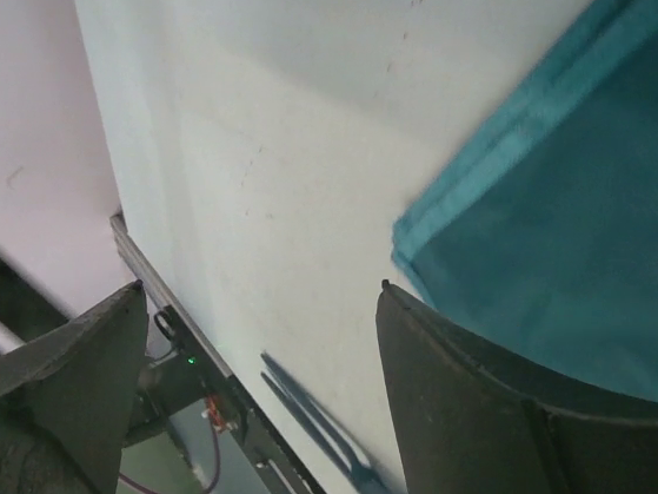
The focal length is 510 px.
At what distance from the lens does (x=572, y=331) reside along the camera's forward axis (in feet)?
0.621

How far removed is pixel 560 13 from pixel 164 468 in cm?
114.4

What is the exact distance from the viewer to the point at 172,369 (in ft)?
1.958

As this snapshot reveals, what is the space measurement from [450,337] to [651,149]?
0.293 ft

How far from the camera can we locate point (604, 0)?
14.2 centimetres

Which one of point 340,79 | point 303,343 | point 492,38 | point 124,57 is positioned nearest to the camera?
point 492,38

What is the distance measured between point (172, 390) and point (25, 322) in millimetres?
411

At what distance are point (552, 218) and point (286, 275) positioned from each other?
0.689 ft

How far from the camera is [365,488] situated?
0.369 meters

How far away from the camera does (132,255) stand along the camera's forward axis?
0.739 metres

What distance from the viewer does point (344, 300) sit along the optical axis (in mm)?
310

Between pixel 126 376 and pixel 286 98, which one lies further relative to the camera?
pixel 286 98

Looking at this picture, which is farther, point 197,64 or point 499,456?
point 197,64

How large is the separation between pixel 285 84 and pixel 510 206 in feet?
0.457

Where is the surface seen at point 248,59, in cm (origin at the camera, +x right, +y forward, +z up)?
(-4.7, 28.7, 10.8)

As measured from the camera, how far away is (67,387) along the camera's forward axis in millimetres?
83

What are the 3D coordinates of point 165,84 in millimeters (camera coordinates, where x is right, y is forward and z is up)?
(-135, 400, 134)

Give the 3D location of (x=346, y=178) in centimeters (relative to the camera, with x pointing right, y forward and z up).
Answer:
(0.8, 26.1, 3.5)

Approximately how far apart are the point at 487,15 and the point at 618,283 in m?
0.094

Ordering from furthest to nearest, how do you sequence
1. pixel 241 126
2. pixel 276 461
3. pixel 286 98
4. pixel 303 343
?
pixel 276 461 > pixel 303 343 > pixel 241 126 > pixel 286 98

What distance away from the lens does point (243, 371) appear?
1.729ft

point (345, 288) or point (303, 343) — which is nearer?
point (345, 288)

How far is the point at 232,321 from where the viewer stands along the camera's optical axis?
1.597 feet
